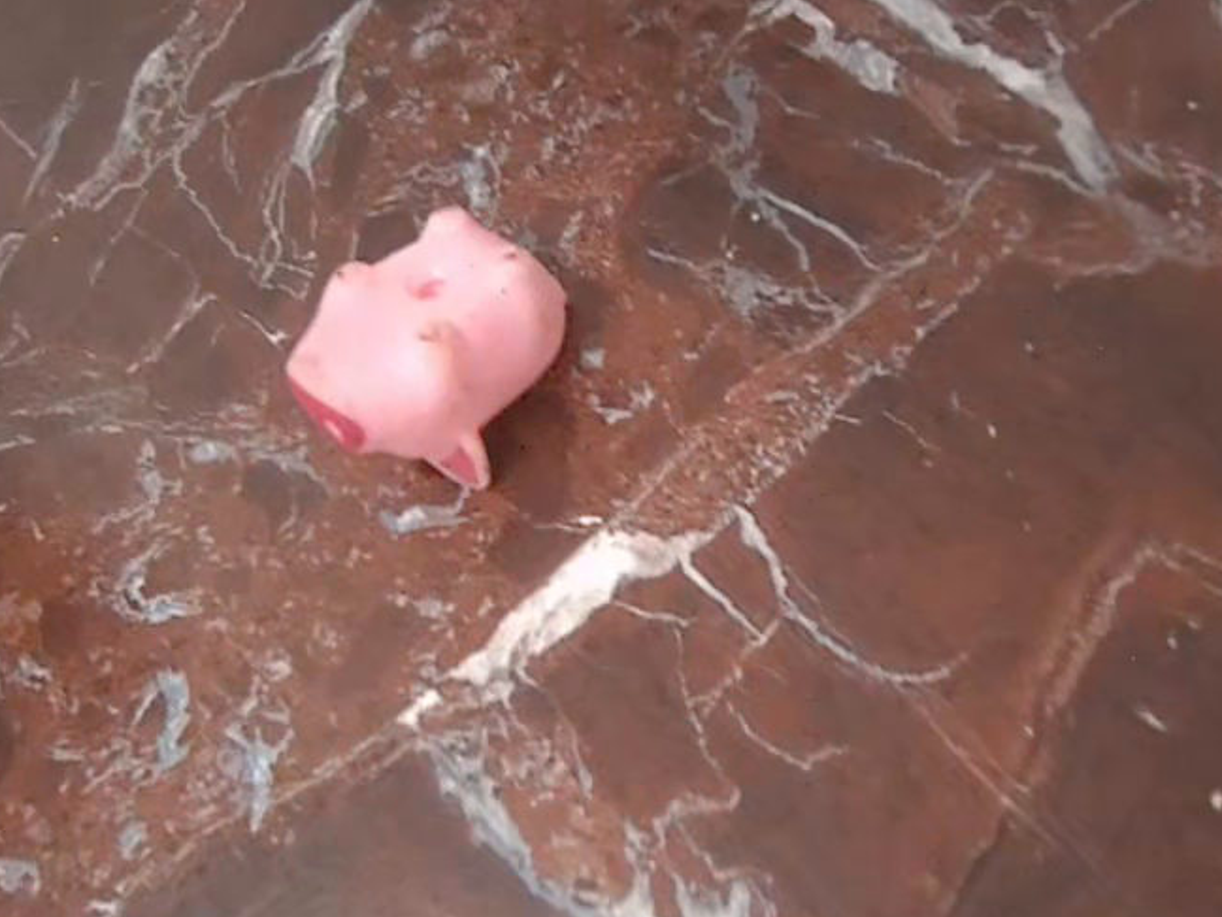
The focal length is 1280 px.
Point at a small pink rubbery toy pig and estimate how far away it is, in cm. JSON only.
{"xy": [436, 331], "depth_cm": 19.9}
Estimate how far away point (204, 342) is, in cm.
24.7
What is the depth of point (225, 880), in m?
0.20
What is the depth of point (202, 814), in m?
0.20
